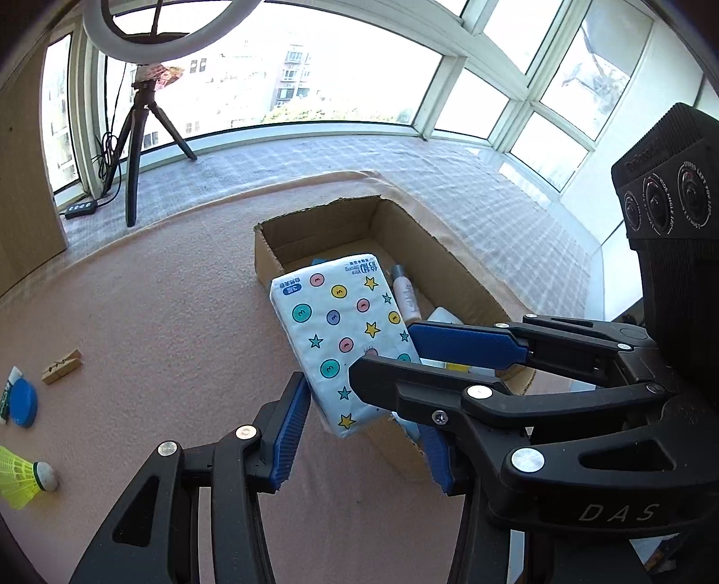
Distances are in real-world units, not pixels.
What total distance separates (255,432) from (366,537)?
0.17 m

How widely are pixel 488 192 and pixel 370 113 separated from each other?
0.39 meters

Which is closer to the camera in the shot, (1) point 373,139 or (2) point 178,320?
(2) point 178,320

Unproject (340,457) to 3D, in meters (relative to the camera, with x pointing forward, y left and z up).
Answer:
(0.196, 0.016, -0.120)

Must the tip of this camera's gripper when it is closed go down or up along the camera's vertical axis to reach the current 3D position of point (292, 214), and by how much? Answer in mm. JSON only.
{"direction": "up", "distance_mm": 123}

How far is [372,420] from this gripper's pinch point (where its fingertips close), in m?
0.03

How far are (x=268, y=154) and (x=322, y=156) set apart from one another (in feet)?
0.36

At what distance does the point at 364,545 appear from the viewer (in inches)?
6.12

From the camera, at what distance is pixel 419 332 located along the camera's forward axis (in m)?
0.13

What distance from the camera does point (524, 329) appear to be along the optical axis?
111mm

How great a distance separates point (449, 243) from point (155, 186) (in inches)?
18.90

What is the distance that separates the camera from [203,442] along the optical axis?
0.555 ft

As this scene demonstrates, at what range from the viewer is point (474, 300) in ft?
0.92

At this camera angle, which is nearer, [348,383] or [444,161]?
[348,383]

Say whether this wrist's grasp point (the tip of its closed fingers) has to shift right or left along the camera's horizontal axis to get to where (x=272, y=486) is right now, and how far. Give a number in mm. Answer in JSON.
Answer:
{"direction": "left", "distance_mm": 25}

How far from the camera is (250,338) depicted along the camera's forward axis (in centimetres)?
23.3

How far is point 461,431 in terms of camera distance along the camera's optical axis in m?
0.07

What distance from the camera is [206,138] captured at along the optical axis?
397 millimetres

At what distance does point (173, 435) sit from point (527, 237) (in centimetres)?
73.6

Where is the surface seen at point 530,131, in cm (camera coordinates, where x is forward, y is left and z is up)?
(104.1, -89.6, 92.8)

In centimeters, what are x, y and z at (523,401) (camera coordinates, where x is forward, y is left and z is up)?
(6.0, -4.2, -2.5)

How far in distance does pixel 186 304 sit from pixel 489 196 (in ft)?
2.34

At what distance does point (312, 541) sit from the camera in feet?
0.49

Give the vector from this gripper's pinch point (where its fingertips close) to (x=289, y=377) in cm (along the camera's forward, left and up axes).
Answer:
(9.4, 6.1, -2.5)

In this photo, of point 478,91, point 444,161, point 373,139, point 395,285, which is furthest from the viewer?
point 478,91

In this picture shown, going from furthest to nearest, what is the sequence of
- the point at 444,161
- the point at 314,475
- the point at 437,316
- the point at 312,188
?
the point at 444,161 → the point at 312,188 → the point at 437,316 → the point at 314,475

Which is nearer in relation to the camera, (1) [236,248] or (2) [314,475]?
(2) [314,475]
